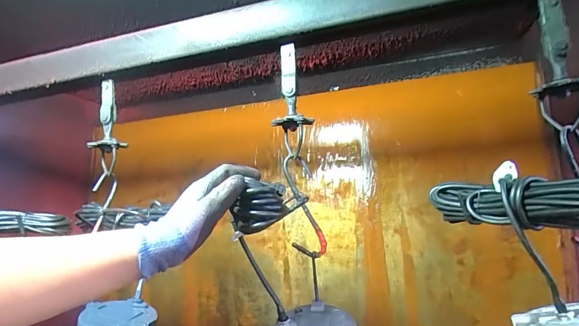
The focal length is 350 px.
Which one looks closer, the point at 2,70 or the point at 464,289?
the point at 2,70

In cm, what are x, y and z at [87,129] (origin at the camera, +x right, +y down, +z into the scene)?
(-98.0, -16.4, 168.5)

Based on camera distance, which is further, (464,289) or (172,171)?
(172,171)

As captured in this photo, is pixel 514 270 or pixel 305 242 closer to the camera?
pixel 514 270

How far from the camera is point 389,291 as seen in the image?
126.0 centimetres

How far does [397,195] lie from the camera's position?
127.6 centimetres

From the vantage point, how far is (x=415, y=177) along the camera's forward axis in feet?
4.141

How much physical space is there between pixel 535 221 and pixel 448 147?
0.893m

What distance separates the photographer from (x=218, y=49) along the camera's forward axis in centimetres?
61.5

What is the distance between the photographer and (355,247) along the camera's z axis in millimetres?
1283

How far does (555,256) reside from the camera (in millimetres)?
1118

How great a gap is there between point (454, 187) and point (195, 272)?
1.169 meters

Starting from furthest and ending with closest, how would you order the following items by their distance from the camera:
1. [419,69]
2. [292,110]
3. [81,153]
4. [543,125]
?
[81,153], [419,69], [543,125], [292,110]

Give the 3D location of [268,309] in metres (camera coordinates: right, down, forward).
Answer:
(-0.081, 0.568, 1.344)

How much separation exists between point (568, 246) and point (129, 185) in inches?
65.68

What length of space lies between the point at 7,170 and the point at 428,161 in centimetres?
173.5

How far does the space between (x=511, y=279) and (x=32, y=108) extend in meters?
2.011

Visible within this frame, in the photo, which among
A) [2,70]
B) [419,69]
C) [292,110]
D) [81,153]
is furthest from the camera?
[81,153]

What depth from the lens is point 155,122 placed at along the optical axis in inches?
61.54

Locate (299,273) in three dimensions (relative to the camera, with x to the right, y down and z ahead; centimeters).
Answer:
(3.8, 42.9, 134.4)

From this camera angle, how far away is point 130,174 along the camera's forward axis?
1.557m

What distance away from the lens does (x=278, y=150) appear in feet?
4.704

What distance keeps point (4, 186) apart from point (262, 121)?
1130 mm
